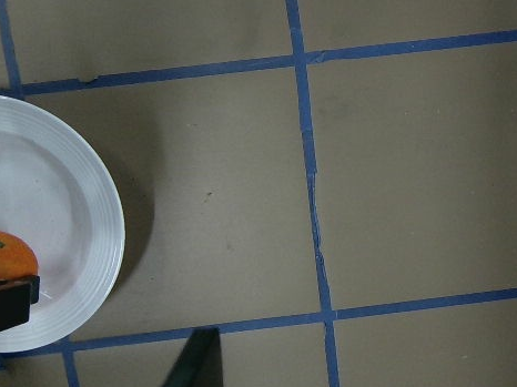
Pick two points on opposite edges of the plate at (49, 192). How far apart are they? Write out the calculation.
True size: about 19.7 cm
Opposite edges: (51, 114), (51, 342)
Size in pixels = 342 - 114 = 228 px
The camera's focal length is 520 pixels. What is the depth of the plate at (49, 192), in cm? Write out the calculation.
Depth = focal length * true size / size in pixels = 520 * 19.7 / 228 = 44.9 cm
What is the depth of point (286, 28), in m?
0.447
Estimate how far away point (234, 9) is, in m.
0.443
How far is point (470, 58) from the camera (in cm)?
45.7
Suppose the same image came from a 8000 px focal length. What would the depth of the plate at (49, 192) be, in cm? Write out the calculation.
Depth = focal length * true size / size in pixels = 8000 * 19.7 / 228 = 691.2 cm
